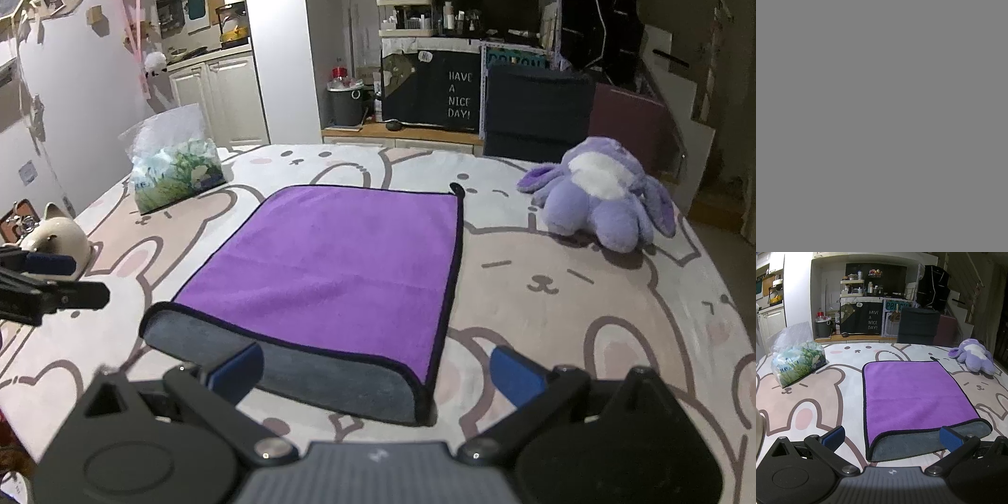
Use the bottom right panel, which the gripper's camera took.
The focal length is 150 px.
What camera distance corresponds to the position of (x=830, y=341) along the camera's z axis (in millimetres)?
2043

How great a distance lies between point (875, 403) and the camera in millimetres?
333

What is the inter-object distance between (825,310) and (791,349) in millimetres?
2173

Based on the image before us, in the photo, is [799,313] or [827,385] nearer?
[827,385]

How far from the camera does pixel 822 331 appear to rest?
78.39 inches

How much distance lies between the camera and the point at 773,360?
34.2cm

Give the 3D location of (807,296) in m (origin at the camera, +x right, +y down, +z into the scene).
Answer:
(-1.024, -1.146, 1.573)

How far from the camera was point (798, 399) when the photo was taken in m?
0.33

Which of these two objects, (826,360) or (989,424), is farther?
(826,360)

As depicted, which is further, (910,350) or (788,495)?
(910,350)

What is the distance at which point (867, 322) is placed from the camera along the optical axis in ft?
6.71

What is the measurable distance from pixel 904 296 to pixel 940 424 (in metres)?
2.32

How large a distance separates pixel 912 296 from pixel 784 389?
2.06 m

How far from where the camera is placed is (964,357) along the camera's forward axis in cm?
54.2

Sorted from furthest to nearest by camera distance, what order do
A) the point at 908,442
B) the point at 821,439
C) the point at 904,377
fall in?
the point at 904,377, the point at 908,442, the point at 821,439

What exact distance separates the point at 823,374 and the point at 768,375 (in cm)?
23.5

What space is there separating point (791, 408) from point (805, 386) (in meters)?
0.09

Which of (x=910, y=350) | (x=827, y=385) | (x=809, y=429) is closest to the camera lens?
(x=809, y=429)

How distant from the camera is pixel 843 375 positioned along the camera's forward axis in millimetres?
428

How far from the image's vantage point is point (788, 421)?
271 mm

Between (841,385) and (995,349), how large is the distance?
326.9 cm

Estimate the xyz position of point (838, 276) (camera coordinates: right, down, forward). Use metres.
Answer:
(-0.733, -1.662, 1.841)

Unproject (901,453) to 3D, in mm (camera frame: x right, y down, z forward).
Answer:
(32, 131, 225)
